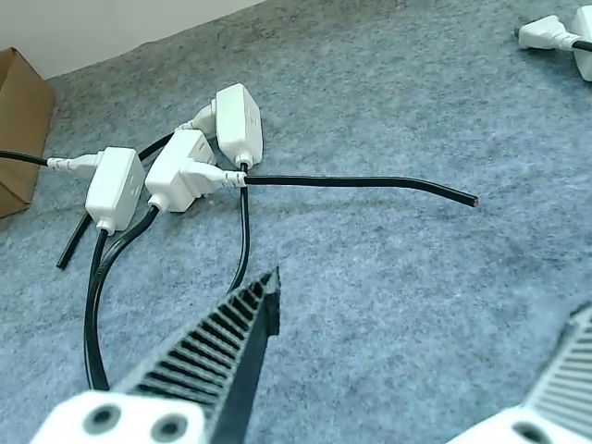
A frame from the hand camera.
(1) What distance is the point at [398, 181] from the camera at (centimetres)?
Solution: 21.8 cm
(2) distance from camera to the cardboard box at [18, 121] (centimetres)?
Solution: 31.8 cm
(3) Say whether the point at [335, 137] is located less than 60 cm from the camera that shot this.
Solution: yes
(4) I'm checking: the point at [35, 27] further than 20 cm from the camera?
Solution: yes
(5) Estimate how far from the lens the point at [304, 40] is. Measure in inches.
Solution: 13.3 in
